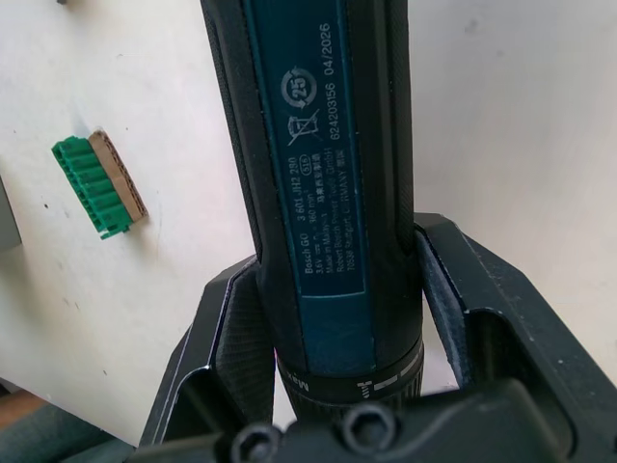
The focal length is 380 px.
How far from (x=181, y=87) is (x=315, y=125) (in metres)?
0.124

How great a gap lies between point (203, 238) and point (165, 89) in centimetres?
7.2

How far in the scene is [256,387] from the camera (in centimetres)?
7.6

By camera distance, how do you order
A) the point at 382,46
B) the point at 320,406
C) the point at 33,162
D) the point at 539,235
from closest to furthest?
the point at 382,46
the point at 320,406
the point at 539,235
the point at 33,162

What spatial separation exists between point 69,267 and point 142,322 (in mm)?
70

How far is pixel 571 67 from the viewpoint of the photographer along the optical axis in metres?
0.101

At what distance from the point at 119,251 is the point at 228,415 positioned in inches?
7.47

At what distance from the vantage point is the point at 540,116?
4.25 inches

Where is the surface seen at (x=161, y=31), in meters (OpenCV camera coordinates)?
(-0.062, -0.083, 0.155)

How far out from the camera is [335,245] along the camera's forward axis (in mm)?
68

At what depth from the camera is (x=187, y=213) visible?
0.189 metres

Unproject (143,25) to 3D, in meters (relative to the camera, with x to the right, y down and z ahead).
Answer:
(-0.072, -0.087, 0.158)

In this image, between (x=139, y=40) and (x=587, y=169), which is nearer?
(x=587, y=169)

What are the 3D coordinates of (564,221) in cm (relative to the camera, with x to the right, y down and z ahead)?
(8.0, -0.2, 11.6)

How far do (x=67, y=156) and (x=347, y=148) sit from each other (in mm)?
182

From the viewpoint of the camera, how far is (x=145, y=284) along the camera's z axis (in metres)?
0.223

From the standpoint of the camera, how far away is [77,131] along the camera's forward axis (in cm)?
20.4

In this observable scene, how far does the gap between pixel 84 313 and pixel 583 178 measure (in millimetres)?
301

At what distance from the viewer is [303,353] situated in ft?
0.263

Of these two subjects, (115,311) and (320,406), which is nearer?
(320,406)

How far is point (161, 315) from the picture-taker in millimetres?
227

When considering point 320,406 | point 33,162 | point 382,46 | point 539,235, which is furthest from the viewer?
point 33,162

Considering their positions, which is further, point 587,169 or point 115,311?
point 115,311
